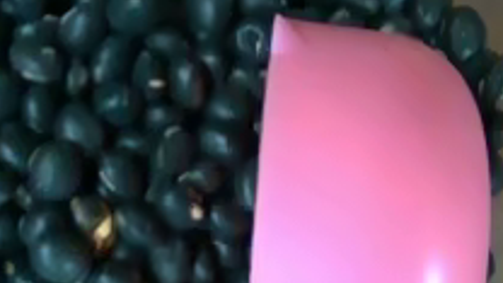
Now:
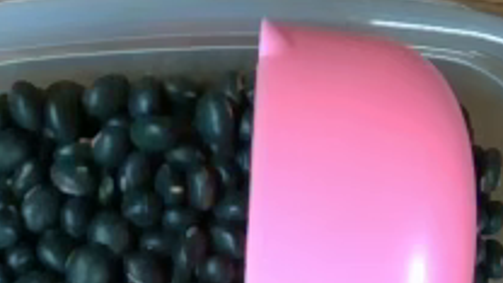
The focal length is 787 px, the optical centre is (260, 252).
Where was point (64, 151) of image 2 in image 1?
[25, 29]
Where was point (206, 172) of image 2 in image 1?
[192, 65]
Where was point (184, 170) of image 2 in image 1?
[168, 60]
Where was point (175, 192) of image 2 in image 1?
[155, 86]
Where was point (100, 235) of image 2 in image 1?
[68, 131]
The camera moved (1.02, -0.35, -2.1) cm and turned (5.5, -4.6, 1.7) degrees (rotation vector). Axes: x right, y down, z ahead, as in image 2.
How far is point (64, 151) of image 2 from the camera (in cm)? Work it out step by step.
In image 1: (25, 29)
Lens distortion: small
Corrected for the turn = (25, 29) rotated by (-5.5, 4.6, -1.7) degrees = (92, 118)
Disparity in y = 118 - 151 = -33 px
Pixels from centre = 118 - 252 = -134 px
Depth = (focal length * move down - pixels from centre * move ahead) / disparity = (787 * (-0.35) - (-134) * (-2.1)) / (-33) = (-275.45 - 281.4) / (-33) = -556.85 / (-33) = 16.9 cm
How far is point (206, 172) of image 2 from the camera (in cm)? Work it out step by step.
In image 1: (192, 65)
Lens distortion: small
Corrected for the turn = (192, 65) rotated by (-5.5, 4.6, -1.7) degrees = (252, 145)
Disparity in x = 252 - 206 = 46 px
Pixels from centre = 252 - 260 = -8 px
Depth = (focal length * move right - pixels from centre * move ahead) / disparity = (787 * 1.02 - (-8) * (-2.1)) / 46 = (802.74 - 16.8) / 46 = 785.94 / 46 = 17.1 cm
